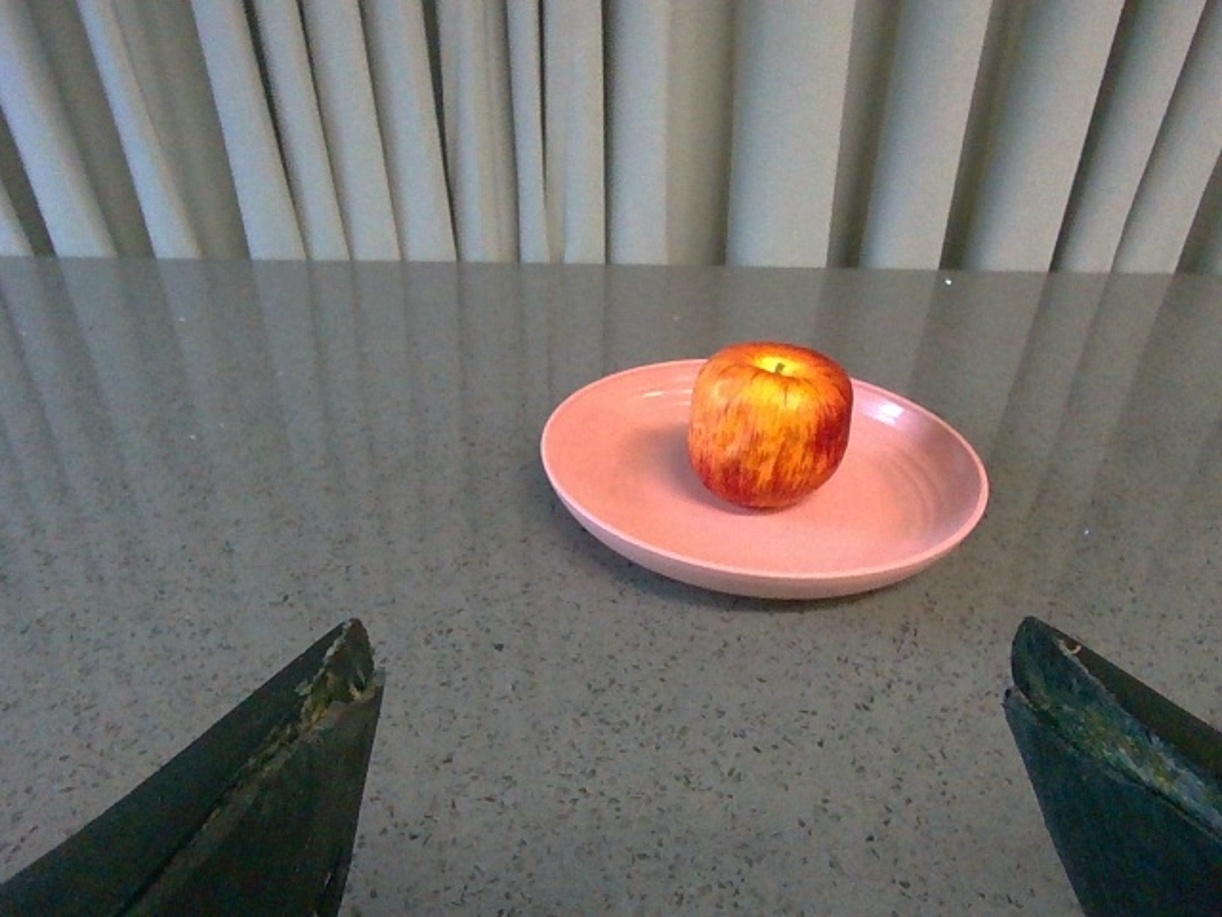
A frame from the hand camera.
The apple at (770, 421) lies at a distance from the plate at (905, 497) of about 8.9 centimeters.
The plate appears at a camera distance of 34.2 centimeters.
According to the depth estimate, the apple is 29.8 centimeters from the camera.
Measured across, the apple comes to 6.5 centimeters.
